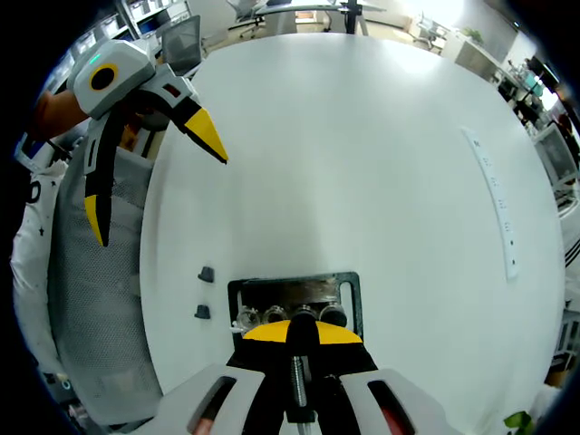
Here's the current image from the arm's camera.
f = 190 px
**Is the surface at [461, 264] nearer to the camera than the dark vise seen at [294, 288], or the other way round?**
The dark vise seen at [294, 288].

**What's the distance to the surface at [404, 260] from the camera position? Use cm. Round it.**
Around 19 cm.

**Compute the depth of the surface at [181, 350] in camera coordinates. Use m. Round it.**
Looks like 0.18 m.

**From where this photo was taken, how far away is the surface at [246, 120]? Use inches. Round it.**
The camera is 10 in from the surface at [246, 120].

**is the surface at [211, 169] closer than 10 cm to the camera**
no

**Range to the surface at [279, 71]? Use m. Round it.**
Somewhere near 0.28 m.

